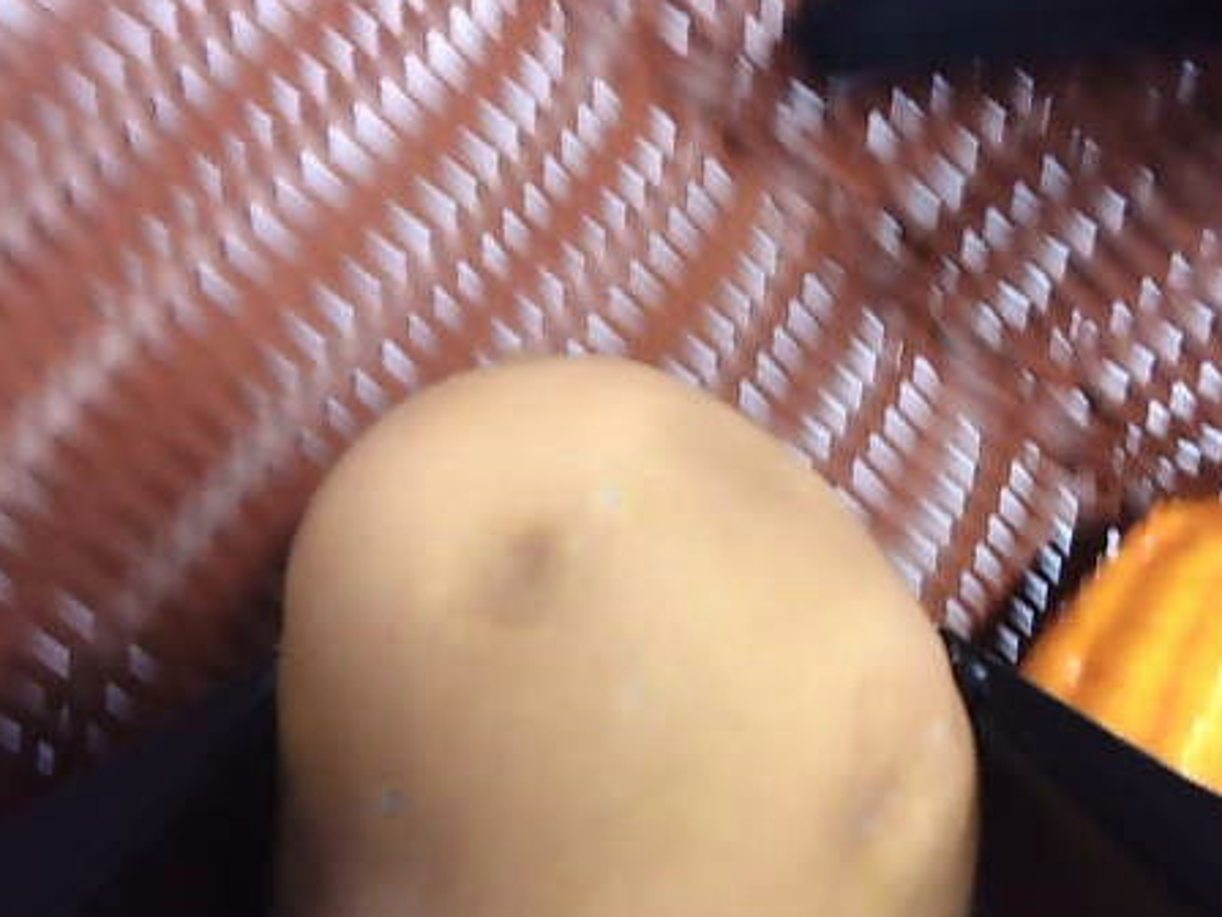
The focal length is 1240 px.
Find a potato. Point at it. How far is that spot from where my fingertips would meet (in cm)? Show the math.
Where the fingertips would meet: at (619, 677), depth: about 13.3 cm
Potato: at (628, 801), depth: about 8.6 cm
Ahead = object depth - fingertip depth = 8.6 - 13.3 = -4.7 cm
Right of the fingertips: about 0.1 cm
Down from the fingertips: about -0.1 cm
Distance = sqrt(ahead^2 + right^2 + down^2) = sqrt((-4.7)^2 + 0.1^2 + (-0.1)^2) = 4.7 cm
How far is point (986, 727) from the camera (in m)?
0.109
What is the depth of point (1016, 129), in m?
0.191
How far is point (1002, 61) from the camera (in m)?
0.179
